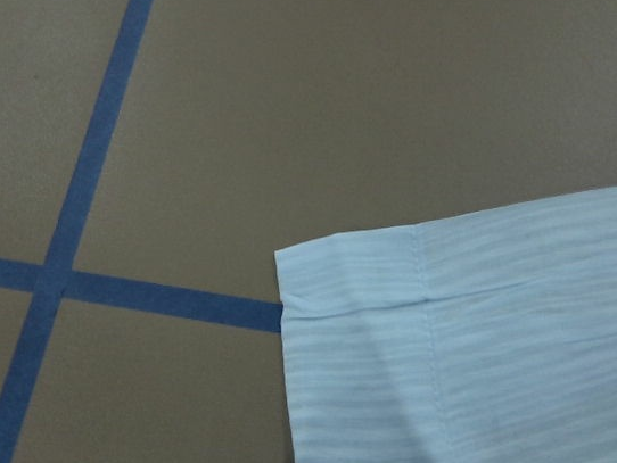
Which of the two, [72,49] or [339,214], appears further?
[72,49]

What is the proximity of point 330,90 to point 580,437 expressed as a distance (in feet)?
0.474

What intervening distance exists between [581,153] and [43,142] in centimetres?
19.8

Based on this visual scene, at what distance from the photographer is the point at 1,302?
0.566ft

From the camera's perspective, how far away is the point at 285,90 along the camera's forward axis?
0.670 ft

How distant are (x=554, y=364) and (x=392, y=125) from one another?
0.099 meters

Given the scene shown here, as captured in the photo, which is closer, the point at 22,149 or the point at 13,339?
the point at 13,339

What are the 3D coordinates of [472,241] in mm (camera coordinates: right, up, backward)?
(56, -4, -184)

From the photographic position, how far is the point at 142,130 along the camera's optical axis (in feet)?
0.644

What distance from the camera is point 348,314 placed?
173 mm

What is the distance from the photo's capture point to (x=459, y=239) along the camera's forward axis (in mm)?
184

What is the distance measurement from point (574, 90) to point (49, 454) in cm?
22.4

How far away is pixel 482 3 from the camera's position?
0.221 m

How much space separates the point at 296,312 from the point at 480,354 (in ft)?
0.197

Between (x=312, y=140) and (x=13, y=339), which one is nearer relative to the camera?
(x=13, y=339)

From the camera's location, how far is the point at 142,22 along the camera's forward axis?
21.4cm

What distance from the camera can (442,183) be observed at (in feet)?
0.630

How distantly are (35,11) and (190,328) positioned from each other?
148 millimetres

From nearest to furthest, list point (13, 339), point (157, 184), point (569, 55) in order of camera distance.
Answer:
point (13, 339) → point (157, 184) → point (569, 55)

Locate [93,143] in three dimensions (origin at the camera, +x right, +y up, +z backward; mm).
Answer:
(-79, 32, -194)

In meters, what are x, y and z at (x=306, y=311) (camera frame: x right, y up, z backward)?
(-0.001, -0.026, -0.174)

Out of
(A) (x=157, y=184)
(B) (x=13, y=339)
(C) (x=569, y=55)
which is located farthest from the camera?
(C) (x=569, y=55)

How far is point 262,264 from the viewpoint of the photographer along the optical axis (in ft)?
0.590
